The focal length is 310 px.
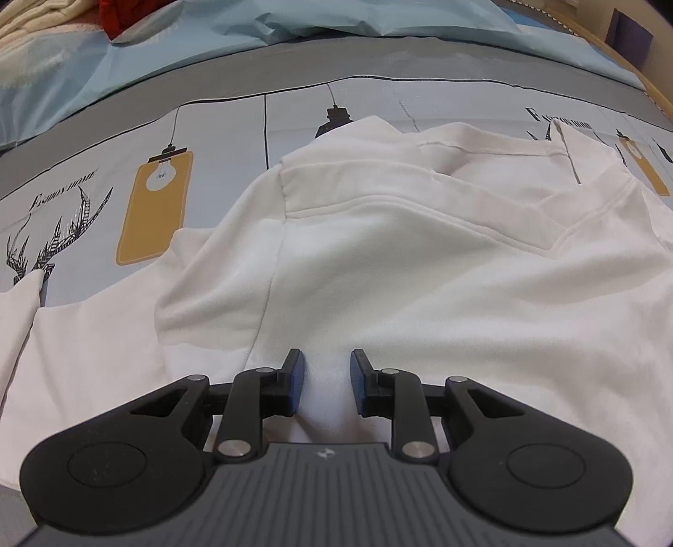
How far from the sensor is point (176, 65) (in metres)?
0.350

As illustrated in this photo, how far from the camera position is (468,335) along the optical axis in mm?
140

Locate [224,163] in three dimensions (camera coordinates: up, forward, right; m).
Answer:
(0.101, 0.241, -0.090)

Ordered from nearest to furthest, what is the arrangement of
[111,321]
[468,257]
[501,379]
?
[501,379]
[468,257]
[111,321]

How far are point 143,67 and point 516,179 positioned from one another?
21.04 inches

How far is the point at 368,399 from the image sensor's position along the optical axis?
0.100 meters

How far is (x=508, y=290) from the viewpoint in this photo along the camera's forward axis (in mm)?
148

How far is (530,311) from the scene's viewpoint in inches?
5.73

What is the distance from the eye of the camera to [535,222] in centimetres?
17.2

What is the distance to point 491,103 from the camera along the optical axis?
287 millimetres

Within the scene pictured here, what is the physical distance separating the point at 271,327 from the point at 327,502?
10.6 cm

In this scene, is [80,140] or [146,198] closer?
[146,198]

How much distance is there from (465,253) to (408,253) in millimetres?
33

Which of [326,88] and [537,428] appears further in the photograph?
[326,88]

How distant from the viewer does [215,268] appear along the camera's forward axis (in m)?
0.154

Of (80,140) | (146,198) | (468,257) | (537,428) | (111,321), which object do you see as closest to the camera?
(537,428)

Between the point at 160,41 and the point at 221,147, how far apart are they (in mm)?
350

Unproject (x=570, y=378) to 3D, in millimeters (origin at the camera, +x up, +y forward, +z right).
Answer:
(-51, 130, 130)

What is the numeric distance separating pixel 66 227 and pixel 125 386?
18.6cm

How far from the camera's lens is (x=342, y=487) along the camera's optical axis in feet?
0.164

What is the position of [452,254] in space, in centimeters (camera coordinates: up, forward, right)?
(1.5, 15.6, 6.3)

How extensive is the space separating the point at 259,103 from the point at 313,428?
30.0cm

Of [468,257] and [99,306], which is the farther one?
[99,306]
